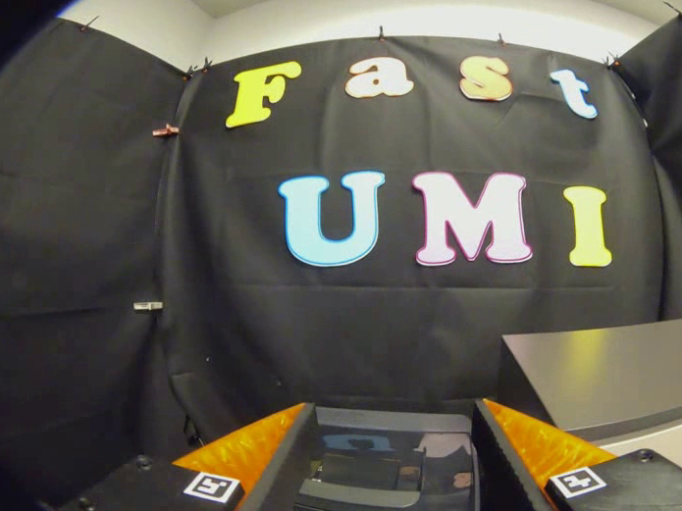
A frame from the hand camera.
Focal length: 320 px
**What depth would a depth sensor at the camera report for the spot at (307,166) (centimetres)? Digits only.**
98.6

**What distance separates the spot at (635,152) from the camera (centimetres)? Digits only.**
73.5

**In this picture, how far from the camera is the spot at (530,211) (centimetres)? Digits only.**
84.9

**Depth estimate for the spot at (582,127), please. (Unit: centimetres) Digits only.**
83.7

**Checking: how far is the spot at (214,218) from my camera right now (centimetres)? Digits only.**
101.5

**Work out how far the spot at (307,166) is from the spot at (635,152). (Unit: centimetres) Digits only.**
117.5

